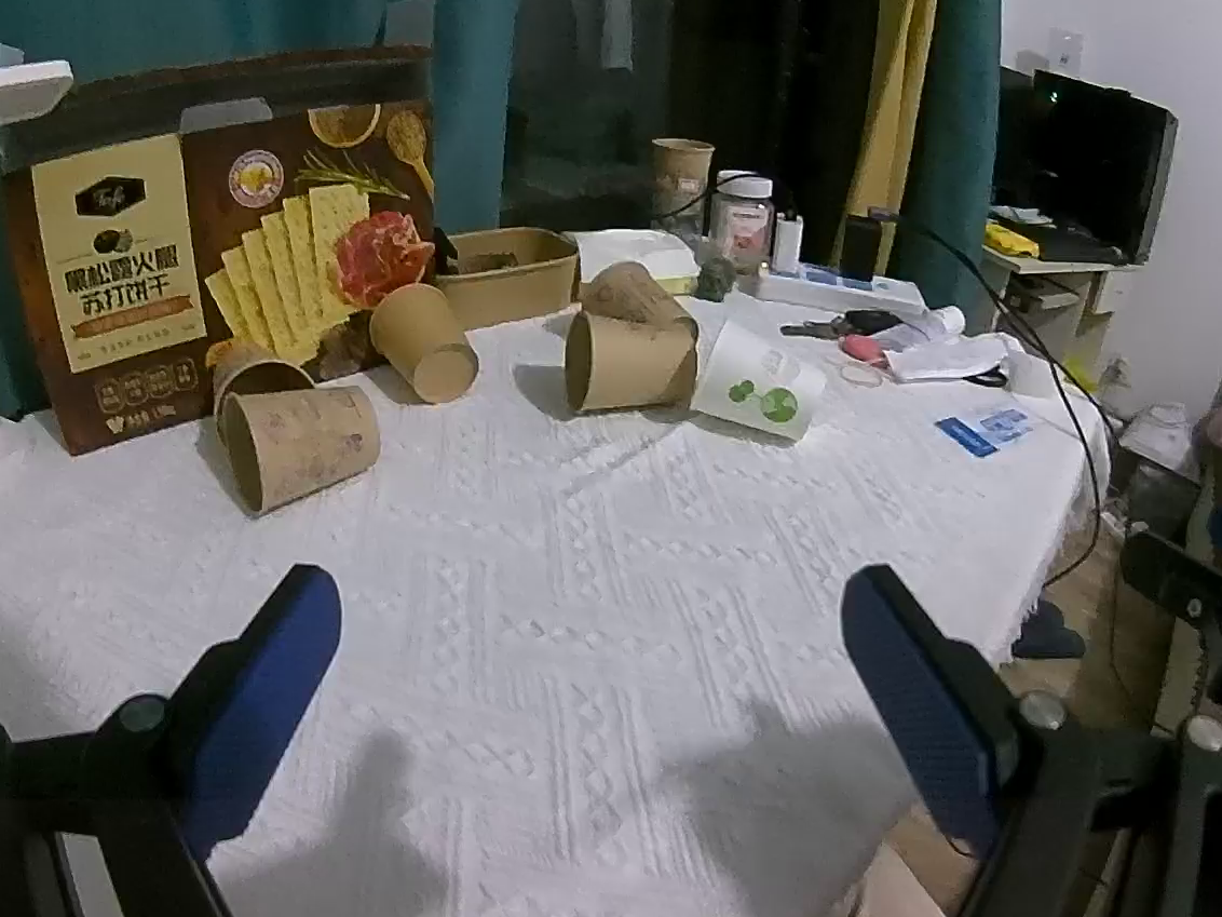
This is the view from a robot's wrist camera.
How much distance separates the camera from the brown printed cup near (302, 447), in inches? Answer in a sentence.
The camera sees the brown printed cup near (302, 447) at a depth of 14.0 inches.
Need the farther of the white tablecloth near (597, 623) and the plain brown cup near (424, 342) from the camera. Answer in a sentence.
Given the white tablecloth near (597, 623) and the plain brown cup near (424, 342), the farther one from the lens is the plain brown cup.
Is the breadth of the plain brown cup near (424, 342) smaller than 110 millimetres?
yep
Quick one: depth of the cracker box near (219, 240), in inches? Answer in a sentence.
The camera sees the cracker box near (219, 240) at a depth of 16.1 inches.
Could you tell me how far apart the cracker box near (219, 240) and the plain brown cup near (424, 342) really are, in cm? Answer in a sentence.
Between the cracker box near (219, 240) and the plain brown cup near (424, 342), the distance is 17.1 centimetres.
